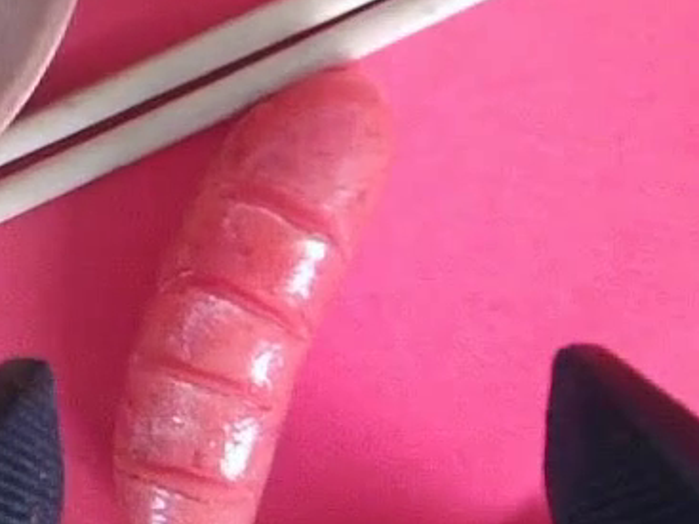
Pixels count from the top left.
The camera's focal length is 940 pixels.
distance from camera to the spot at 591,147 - 16.7 cm
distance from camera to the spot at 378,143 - 15.4 cm
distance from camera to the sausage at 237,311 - 15.0 cm
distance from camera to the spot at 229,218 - 14.8 cm
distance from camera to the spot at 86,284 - 17.2 cm
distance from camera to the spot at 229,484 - 16.0 cm
